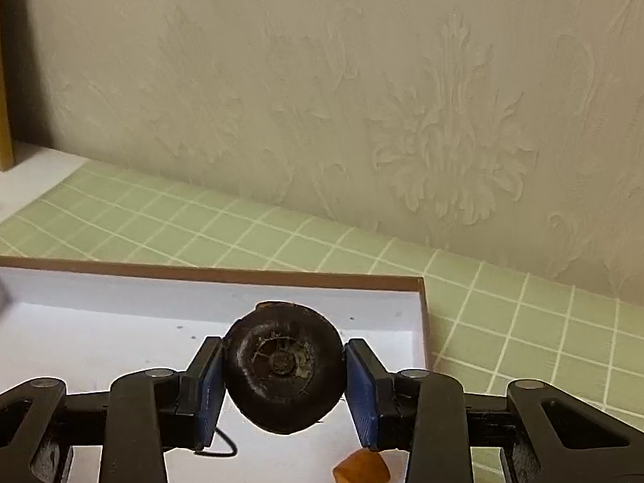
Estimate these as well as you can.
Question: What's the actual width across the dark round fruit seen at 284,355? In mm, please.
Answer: I'd estimate 33 mm.

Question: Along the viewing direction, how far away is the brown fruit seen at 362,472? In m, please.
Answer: That's 0.234 m.

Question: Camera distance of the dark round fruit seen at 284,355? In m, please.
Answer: About 0.134 m.

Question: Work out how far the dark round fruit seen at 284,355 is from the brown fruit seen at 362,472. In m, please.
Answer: They're about 0.137 m apart.

